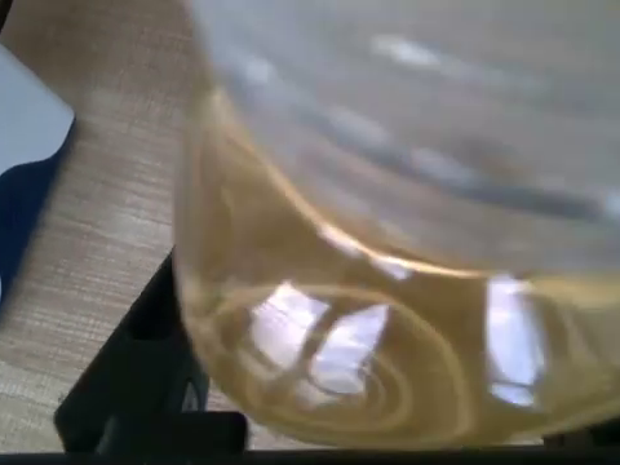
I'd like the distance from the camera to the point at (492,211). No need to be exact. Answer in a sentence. In this image, the depth of the point at (492,211) is roughly 8 in.
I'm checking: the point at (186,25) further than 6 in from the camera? yes
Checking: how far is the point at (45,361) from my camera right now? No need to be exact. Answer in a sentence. The point at (45,361) is at a depth of 7 in.
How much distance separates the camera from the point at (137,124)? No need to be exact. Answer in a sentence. The point at (137,124) lies at roughly 8 in from the camera.
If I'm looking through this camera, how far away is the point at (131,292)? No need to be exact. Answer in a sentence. The camera depth at the point at (131,292) is 7 in.
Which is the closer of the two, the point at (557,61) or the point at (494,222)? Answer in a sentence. Between the point at (494,222) and the point at (557,61), the nearer to the camera turns out to be the point at (494,222).
